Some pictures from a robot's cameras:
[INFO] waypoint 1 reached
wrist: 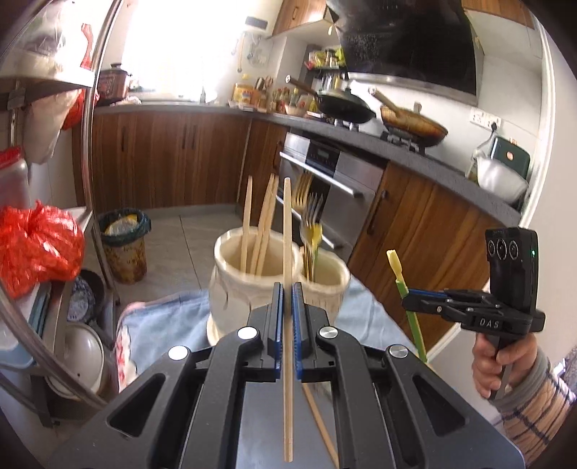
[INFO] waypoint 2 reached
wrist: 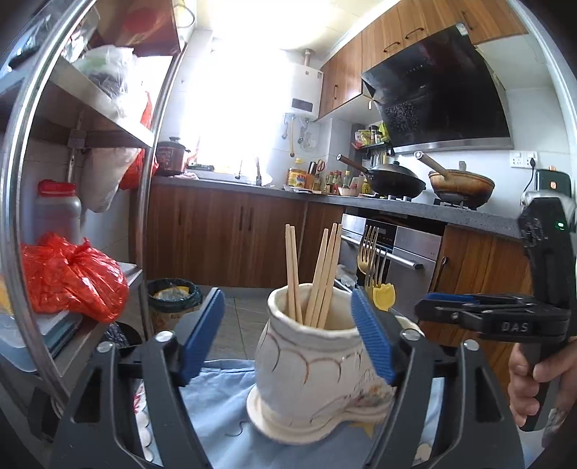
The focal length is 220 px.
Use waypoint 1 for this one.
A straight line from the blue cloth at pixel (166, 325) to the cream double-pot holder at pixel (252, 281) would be 17.4cm long.
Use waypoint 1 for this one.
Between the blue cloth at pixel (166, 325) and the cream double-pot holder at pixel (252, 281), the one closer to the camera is the cream double-pot holder.
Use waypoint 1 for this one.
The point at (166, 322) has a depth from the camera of 25.4cm.
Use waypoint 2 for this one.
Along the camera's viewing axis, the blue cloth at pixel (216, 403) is 18.2cm out.
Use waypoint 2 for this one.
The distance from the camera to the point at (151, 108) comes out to 91.5cm.
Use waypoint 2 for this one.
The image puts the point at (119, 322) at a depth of 64.7cm.
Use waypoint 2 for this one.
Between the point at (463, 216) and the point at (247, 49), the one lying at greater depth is the point at (247, 49).
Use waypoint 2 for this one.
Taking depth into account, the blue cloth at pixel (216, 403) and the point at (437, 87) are 141.7cm apart.
